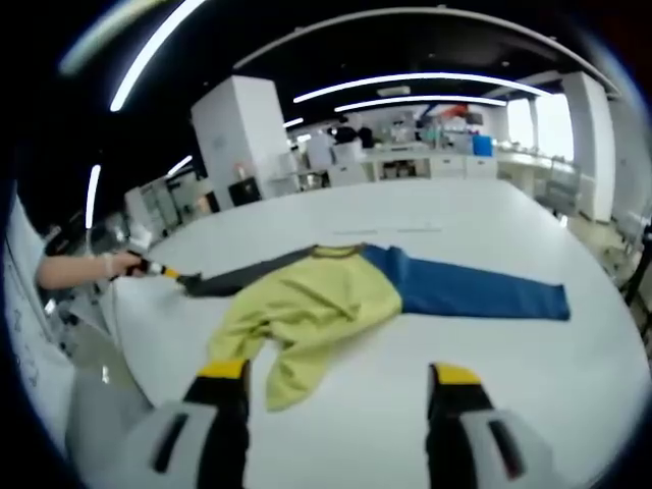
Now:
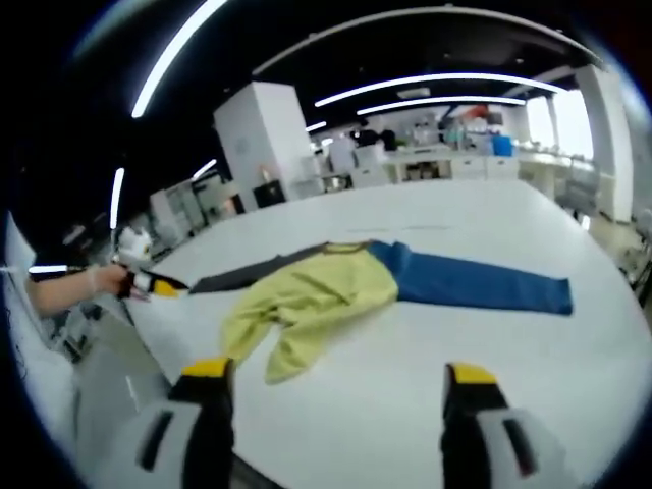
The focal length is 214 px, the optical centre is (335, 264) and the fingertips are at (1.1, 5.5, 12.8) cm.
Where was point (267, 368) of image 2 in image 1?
[266, 394]
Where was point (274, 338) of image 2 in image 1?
[270, 358]
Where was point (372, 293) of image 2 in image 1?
[375, 306]
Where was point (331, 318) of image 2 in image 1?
[334, 336]
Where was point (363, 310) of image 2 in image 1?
[368, 325]
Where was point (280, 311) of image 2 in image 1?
[273, 326]
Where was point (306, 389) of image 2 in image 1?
[309, 414]
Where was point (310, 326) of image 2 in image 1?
[311, 346]
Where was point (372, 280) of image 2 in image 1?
[372, 290]
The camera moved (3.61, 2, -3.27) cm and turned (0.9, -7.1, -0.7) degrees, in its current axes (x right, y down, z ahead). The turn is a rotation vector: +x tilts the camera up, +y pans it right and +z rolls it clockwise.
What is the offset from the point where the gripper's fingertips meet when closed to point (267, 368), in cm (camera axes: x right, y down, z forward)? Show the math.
Same point in image 1: (266, 394)
Lens distortion: too large to triangulate
Estimated depth ≈ 26.5 cm
Right of the camera ≈ -9.5 cm
Down from the camera ≈ 14.8 cm
From the fingertips = (right, down, depth) - fingertips = (-9.5, 14.8, 26.5) - (1.1, 5.5, 12.8) = (-10.6, 9.3, 13.7) cm
If I closed now, would that point be between the fingertips? no
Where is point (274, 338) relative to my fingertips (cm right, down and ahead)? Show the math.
Same point in image 1: (270, 358)
Lens distortion: too large to triangulate
Estimated depth ≈ 31.7 cm
Right of the camera ≈ -9.7 cm
Down from the camera ≈ 11.9 cm
From the fingertips = (right, down, depth) - fingertips = (-9.7, 11.9, 31.7) - (1.1, 5.5, 12.8) = (-10.8, 6.4, 18.9) cm
If I closed now, would that point be between the fingertips? no
